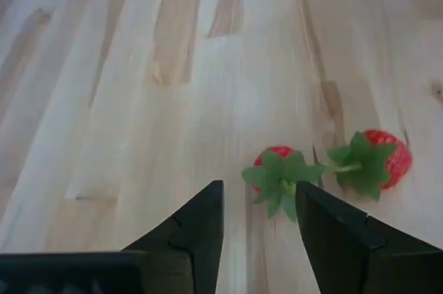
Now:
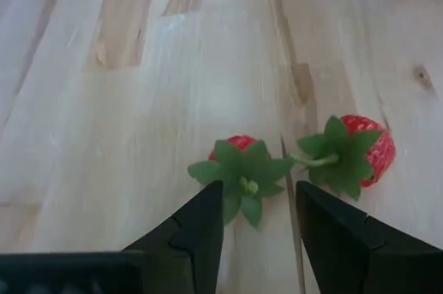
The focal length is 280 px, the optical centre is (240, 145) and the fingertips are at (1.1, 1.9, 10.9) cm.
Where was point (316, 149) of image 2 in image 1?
[343, 158]
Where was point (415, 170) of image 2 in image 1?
[430, 176]
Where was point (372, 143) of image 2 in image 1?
[390, 154]
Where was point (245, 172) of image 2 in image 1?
[286, 176]
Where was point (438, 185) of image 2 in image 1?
out of view
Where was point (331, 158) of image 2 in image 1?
[355, 166]
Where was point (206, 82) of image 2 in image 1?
[247, 97]
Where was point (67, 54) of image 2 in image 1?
[128, 72]
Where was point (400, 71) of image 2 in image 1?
[419, 87]
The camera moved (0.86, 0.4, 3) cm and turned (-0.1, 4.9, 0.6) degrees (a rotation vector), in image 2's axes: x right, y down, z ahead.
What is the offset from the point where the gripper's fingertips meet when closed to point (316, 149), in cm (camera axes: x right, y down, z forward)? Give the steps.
In image 1: (343, 158)
Lens distortion: small
With the camera's turn undone = (343, 158) rotated by (0.1, -4.9, -0.6) degrees = (317, 156)
Shift in y = 156 - 149 = 7 px, too small to triangulate
Depth: about 11.8 cm
Right of the camera = (x - centre x) * depth / focal length = (316 - 240) * 11.8 / 280 = 3.2 cm
Down from the camera = (y - centre y) * depth / focal length = (149 - 145) * 11.8 / 280 = 0.2 cm
Offset = (right, down, depth) - fingertips = (3.2, 0.2, 11.8) - (1.1, 1.9, 10.9) = (2.1, -1.7, 0.9) cm
Is that point where the fingertips would close? maybe
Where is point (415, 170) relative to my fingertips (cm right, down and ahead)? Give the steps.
In image 1: (430, 176)
Lens distortion: small, but there's too little parallax to triangulate reliably
Depth: about 13.2 cm
Right of the camera: about 8.4 cm
Down from the camera: about 1.2 cm
Offset = (right, down, depth) - fingertips = (8.4, 1.2, 13.2) - (1.1, 1.9, 10.9) = (7.3, -0.7, 2.3) cm
Is that point where the fingertips would close? no
